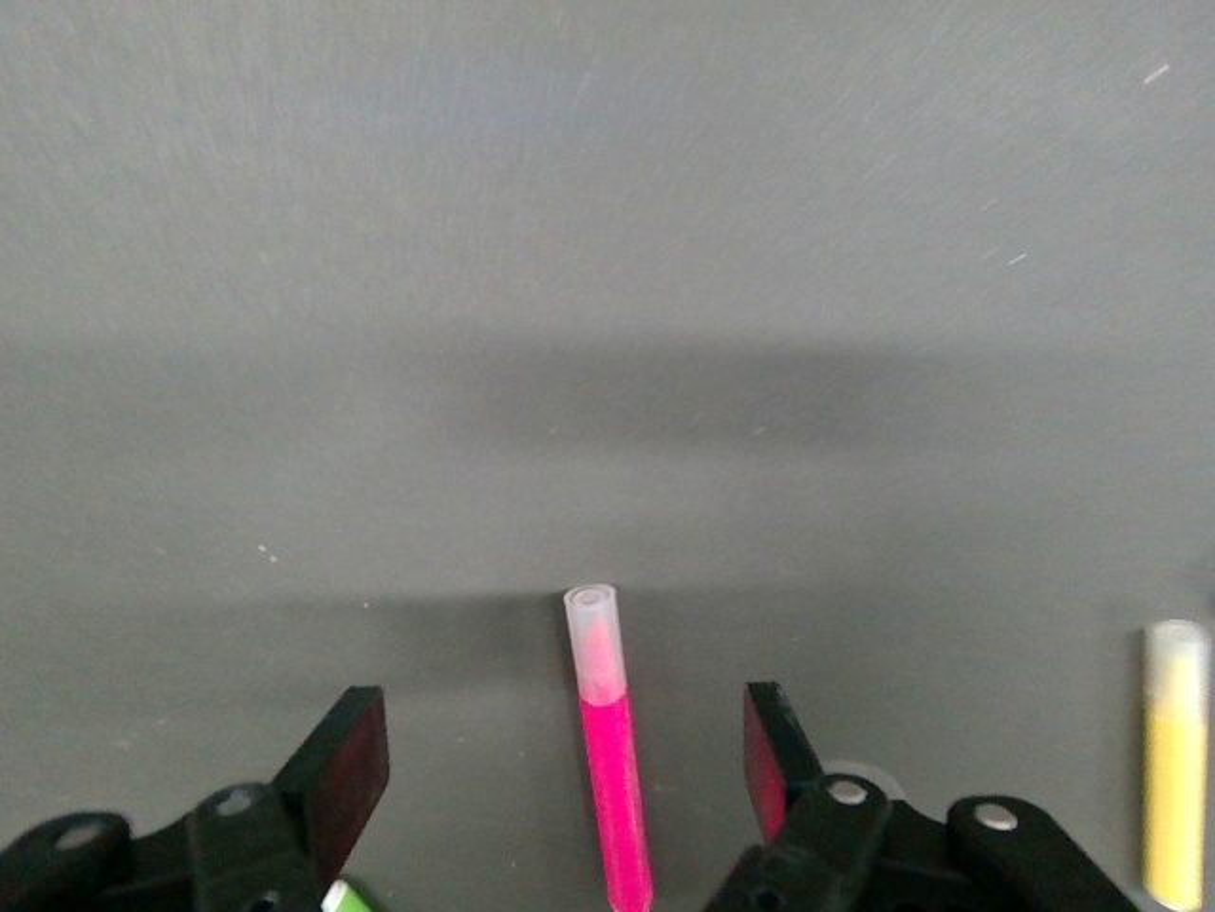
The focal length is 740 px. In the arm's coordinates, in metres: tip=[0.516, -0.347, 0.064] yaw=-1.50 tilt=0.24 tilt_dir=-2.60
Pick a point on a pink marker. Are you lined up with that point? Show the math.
Pink marker: at (612, 760)
Spot straight below the gripper: (555, 599)
Gap right in the picture ≈ 0.015 m
Gap up in the picture ≈ -0.055 m
Picture right, in the arm's axes = (cos(yaw), sin(yaw)) = (cos(-1.50), sin(-1.50)) = (0.071, -0.997)
Picture up, in the arm's axes = (-sin(yaw), cos(yaw)) = (0.997, 0.071)
Move = gap right × picture right + gap up × picture up = 0.015 × (0.071, -0.997) + (-0.055) × (0.997, 0.071) = (-0.054, -0.019) m
New position = tip + move = (0.516, -0.347) + (-0.054, -0.019) = (0.462, -0.366) m
Length of the move = √((-0.054)² + (-0.019)²) = 0.057 m
Lined up (within 0.02 m)? 0.057 ≥ 0.02, so no
